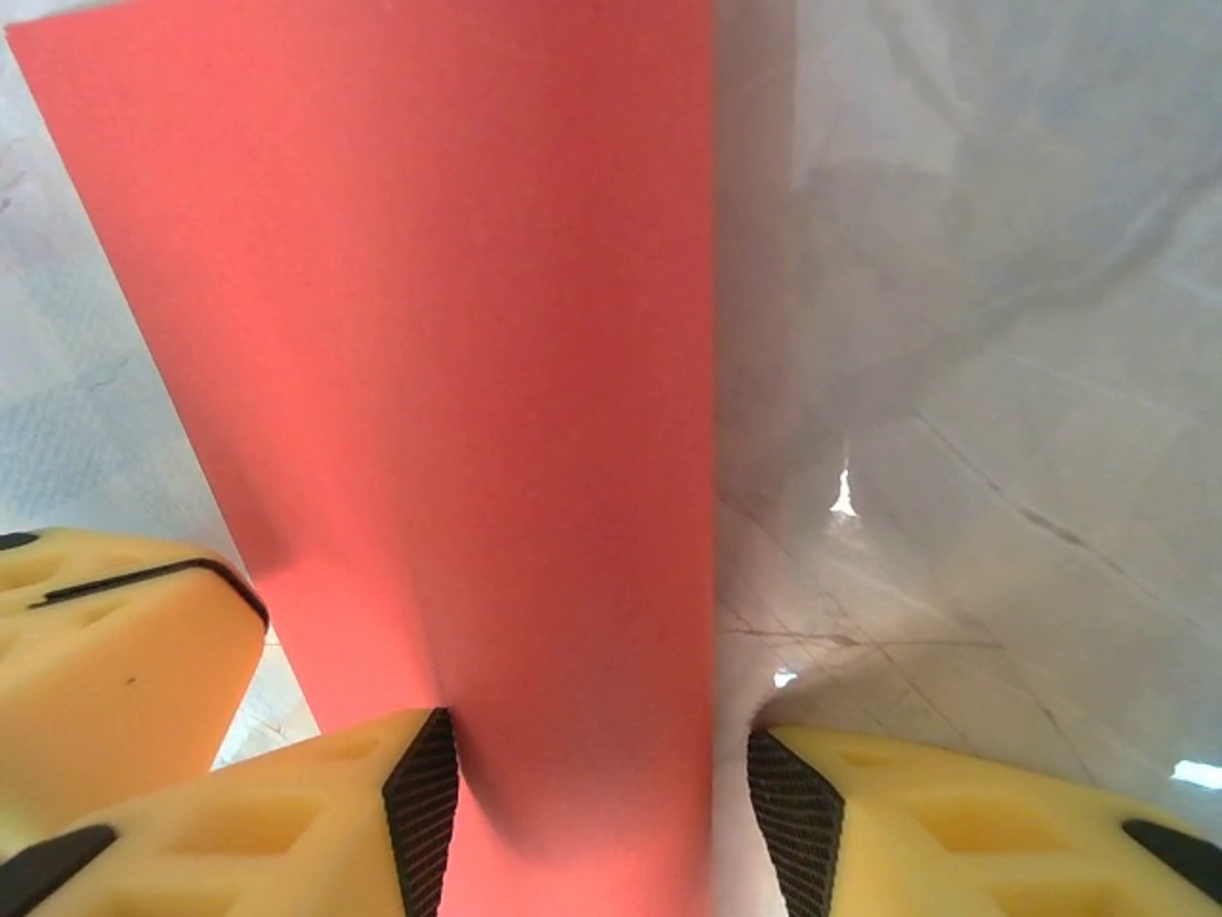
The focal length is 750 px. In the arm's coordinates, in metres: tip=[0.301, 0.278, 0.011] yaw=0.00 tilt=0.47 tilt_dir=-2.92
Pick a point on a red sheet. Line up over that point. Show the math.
Red sheet: pixel (405, 230)
Going straight down, the gripper lands at: (613, 744)
Gap right in the image ≈ -0.021 m
Gap up in the image ≈ 0.060 m
Image right, in the arm's axes = (cos(yaw), sin(yaw)) = (cos(0.00), sin(0.00)) = (1.000, 0.000)
Image up, in the arm's axes = (-sin(yaw), cos(yaw)) = (0.000, 1.000)
Move = gap right · image right + gap up · image up = -0.021 · (1.000, 0.000) + 0.060 · (0.000, 1.000) = (-0.021, 0.060) m
Goal = tip + move = (0.301, 0.278) + (-0.021, 0.060) = (0.280, 0.338) m
Distance to move = √((-0.021)² + 0.060²) = 0.064 m
Lined up before the move (within 0.02 m)? 0.064 ≥ 0.02, so no
